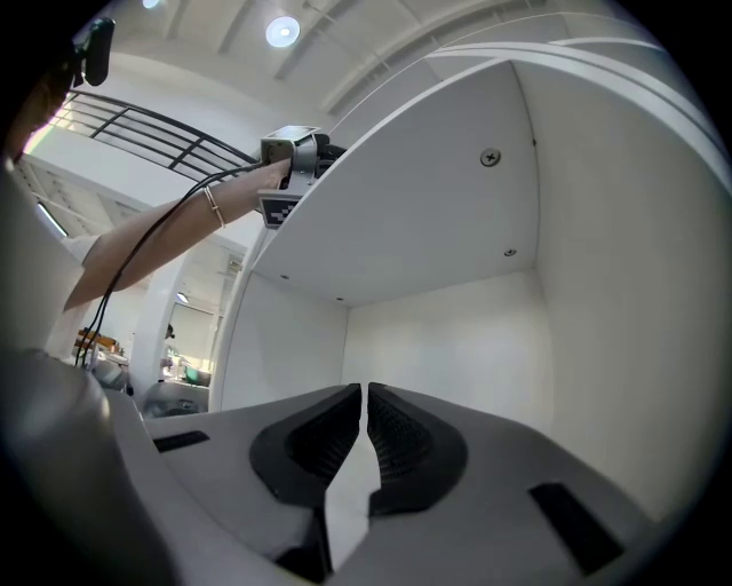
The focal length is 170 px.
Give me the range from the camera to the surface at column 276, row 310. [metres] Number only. 0.30
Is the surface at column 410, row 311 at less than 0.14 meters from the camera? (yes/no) No.
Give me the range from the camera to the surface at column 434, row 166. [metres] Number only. 0.10
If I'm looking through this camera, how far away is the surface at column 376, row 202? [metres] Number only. 0.14
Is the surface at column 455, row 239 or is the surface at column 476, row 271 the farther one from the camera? surface at column 476, row 271
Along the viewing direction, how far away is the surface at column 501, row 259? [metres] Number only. 0.18
